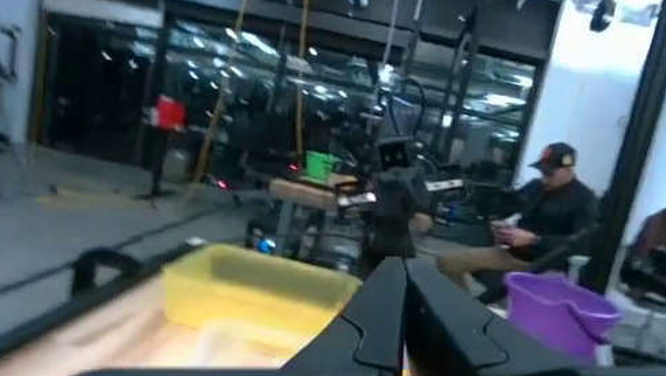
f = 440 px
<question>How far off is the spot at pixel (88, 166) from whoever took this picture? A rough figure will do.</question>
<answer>Maybe 530 centimeters.</answer>
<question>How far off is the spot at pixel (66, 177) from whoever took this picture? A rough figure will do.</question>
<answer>Maybe 492 centimeters.</answer>
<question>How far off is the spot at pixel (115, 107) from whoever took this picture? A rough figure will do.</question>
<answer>Maybe 527 centimeters.</answer>
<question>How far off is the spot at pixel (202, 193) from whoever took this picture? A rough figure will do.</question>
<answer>Maybe 522 centimeters.</answer>
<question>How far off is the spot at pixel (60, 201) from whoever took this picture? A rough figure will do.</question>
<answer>Maybe 416 centimeters.</answer>
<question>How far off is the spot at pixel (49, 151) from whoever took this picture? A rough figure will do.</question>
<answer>Maybe 542 centimeters.</answer>
